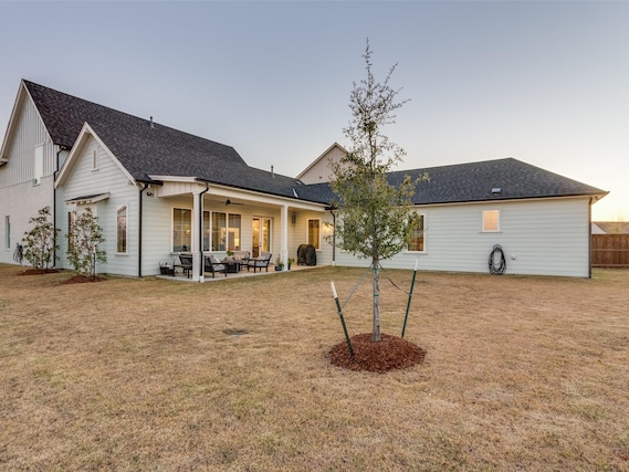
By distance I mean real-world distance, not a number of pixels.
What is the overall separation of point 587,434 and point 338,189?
3333mm

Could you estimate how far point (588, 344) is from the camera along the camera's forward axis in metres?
4.36

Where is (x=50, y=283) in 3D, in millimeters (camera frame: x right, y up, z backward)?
(-8758, -1576, -10409)

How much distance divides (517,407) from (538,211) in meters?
12.3

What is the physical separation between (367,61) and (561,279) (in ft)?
39.0

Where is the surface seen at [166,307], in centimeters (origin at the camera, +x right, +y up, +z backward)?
(-324, -157, -685)

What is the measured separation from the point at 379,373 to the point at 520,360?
1811 mm

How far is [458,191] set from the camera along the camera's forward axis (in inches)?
563

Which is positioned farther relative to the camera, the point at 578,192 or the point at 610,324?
the point at 578,192

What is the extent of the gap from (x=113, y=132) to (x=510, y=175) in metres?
17.6

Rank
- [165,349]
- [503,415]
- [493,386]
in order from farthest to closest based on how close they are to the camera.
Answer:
1. [165,349]
2. [493,386]
3. [503,415]

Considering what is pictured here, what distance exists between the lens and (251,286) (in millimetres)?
9854

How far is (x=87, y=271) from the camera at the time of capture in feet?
37.6

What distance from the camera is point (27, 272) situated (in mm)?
12877

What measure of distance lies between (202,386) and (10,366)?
250 centimetres

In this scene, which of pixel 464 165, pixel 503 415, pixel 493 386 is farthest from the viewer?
pixel 464 165

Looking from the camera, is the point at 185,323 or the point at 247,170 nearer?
the point at 185,323

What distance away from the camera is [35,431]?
2.42 meters

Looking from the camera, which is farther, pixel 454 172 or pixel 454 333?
pixel 454 172

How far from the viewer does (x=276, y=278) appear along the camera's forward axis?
12.0 metres

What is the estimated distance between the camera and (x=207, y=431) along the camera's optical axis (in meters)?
2.37

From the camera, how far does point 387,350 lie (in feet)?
12.5

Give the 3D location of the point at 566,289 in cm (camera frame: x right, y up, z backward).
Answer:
(767, -161, -935)
